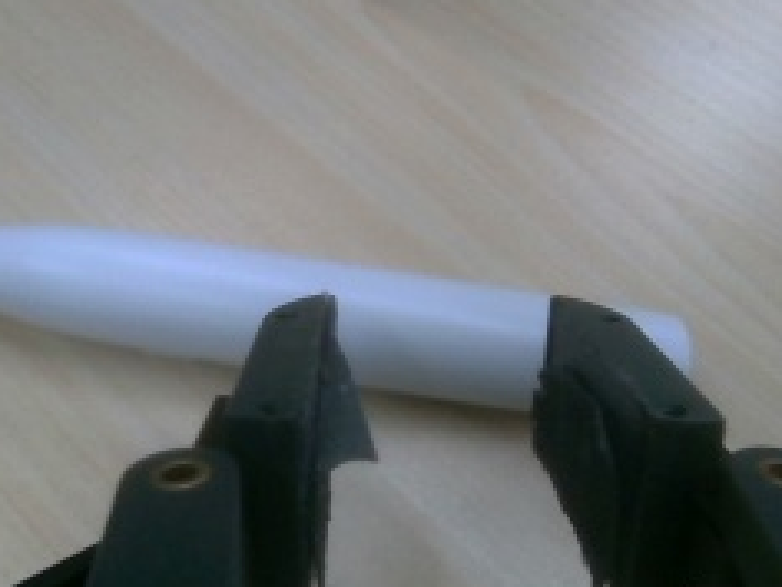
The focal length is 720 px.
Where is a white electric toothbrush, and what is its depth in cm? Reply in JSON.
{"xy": [170, 293], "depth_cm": 14.5}
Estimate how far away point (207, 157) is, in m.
0.189
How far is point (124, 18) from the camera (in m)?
0.211
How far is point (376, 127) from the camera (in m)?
0.201
